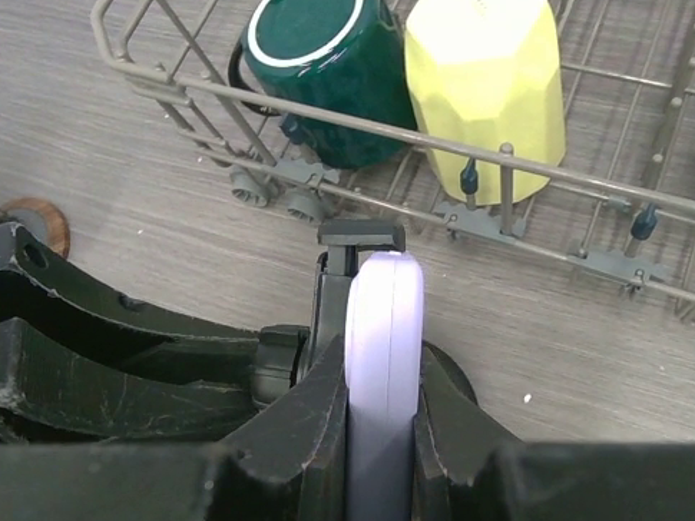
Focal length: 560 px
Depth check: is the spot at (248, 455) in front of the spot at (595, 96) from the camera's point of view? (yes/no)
yes

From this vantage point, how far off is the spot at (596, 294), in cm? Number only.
34.1

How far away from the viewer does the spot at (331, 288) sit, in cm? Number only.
16.5

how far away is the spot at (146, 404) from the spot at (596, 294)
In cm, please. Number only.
28.2

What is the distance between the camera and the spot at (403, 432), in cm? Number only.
9.9

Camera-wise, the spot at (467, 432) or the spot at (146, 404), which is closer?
spot at (467, 432)

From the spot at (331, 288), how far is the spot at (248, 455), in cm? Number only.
9.3

